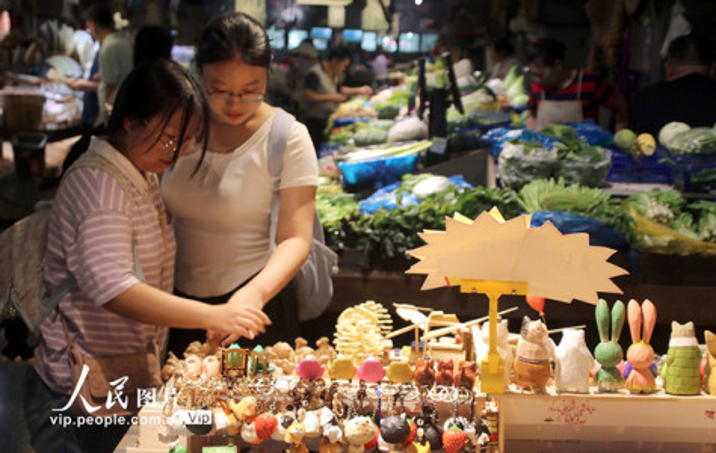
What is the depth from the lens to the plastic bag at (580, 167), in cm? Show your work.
Opposite edges: (557, 167), (611, 167)
True size across the view ≈ 25.9 cm
Size in the image = 611 − 557 = 54 px
Focal length ≈ 860 px
Distance from the camera = focal length × true size ÷ size in the image = 860 × 25.9 ÷ 54 = 412.5 cm
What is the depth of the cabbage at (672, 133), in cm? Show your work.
Opposite edges: (659, 143), (685, 123)
True size across the view ≈ 17.3 cm
Size in the image = √((685 − 659)² + (143 − 123)²) = 33 px
Distance from the camera = focal length × true size ÷ size in the image = 860 × 17.3 ÷ 33 = 450.8 cm
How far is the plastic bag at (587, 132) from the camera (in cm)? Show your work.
Opposite edges: (568, 124), (611, 147)
True size across the view ≈ 26.8 cm
Size in the image = √((611 − 568)² + (147 − 124)²) = 49 px
Distance from the camera = focal length × true size ÷ size in the image = 860 × 26.8 ÷ 49 = 470.4 cm
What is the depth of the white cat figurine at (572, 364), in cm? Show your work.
Opposite edges: (575, 328), (575, 393)
True size across the view ≈ 13.7 cm
Size in the image = 393 − 328 = 65 px
Distance from the camera = focal length × true size ÷ size in the image = 860 × 13.7 ÷ 65 = 181.3 cm
